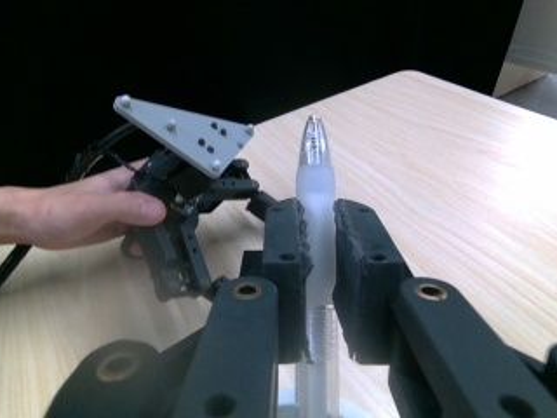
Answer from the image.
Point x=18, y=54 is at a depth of 0.70 meters.
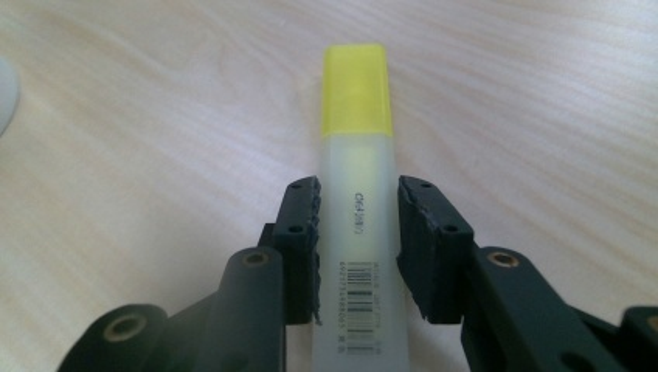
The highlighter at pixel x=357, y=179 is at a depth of 0.09 meters.
